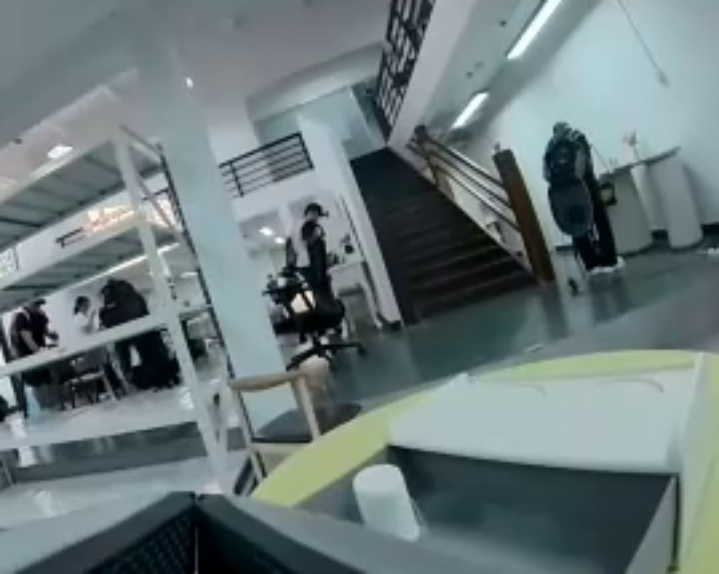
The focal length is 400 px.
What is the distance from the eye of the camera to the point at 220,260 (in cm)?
198.7

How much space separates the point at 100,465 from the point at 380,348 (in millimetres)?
2218

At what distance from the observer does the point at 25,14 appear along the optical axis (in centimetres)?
144.6

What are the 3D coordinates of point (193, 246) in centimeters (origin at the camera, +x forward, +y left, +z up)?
(195.2, 83.2, 21.4)

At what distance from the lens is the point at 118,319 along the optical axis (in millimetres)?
2534

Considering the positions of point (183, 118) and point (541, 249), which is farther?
point (541, 249)

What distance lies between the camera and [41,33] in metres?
1.63

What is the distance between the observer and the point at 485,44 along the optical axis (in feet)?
13.50

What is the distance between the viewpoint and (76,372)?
12.189ft

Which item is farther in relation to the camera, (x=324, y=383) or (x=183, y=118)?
(x=324, y=383)

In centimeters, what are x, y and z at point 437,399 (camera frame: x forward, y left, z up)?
(42.4, -8.2, -11.2)

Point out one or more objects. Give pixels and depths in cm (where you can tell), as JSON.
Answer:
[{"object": "cylinder", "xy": [386, 503], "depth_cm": 29.3}, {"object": "box", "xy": [573, 476]}]

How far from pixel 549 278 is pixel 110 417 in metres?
3.81

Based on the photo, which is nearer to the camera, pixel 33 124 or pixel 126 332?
pixel 126 332

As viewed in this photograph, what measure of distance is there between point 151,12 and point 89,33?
0.41 metres

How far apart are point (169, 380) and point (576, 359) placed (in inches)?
105.16

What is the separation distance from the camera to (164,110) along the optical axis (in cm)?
196.7

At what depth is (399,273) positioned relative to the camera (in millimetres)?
3934
